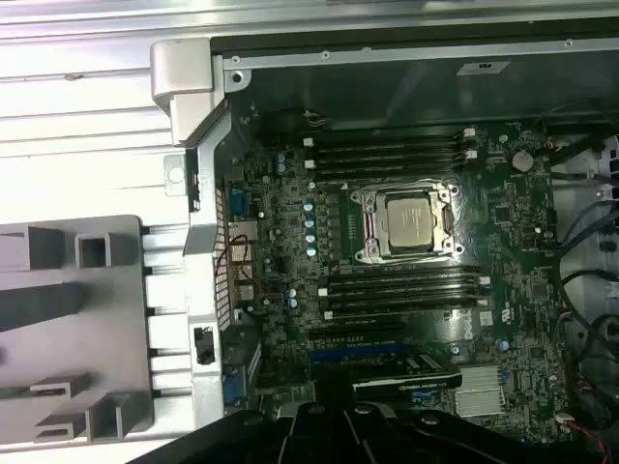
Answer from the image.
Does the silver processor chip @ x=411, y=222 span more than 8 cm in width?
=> No
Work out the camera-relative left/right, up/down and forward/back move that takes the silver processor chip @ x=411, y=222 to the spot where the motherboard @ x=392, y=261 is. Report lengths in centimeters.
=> Left 1.7 cm, down 3.6 cm, forward 0.3 cm
